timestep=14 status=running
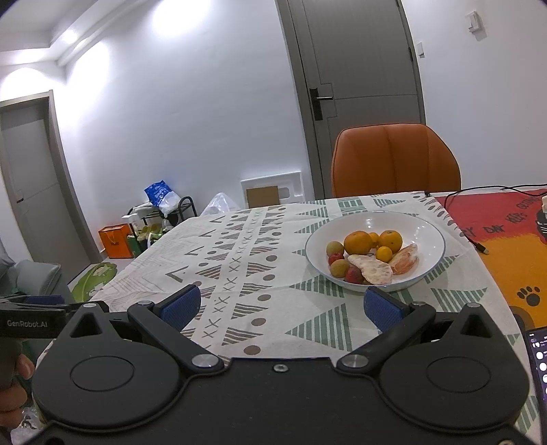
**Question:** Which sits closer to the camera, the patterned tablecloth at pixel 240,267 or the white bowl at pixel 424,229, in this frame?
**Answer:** The white bowl.

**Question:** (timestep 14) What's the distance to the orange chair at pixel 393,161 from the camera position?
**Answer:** Approximately 823 mm.

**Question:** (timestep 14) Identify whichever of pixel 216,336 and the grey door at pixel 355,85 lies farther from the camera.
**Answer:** The grey door at pixel 355,85.

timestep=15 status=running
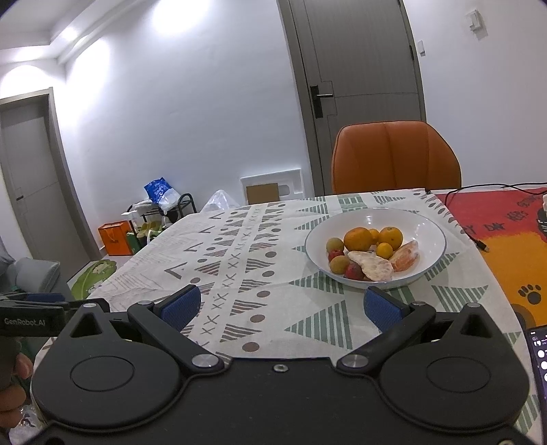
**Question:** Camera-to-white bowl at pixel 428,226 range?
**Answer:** Approximately 350 mm.

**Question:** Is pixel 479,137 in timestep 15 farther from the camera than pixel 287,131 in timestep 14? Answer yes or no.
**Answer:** No.

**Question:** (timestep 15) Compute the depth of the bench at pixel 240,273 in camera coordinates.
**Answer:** Approximately 396 mm.

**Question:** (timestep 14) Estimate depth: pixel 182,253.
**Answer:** Approximately 519 mm.

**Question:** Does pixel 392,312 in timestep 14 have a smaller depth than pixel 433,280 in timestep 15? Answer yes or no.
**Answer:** Yes.

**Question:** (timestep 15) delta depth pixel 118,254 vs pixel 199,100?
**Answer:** Approximately 617 mm.

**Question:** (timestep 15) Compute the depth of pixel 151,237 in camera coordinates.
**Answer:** Approximately 1811 mm.

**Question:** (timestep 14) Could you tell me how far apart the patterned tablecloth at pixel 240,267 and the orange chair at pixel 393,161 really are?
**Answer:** Approximately 686 mm.

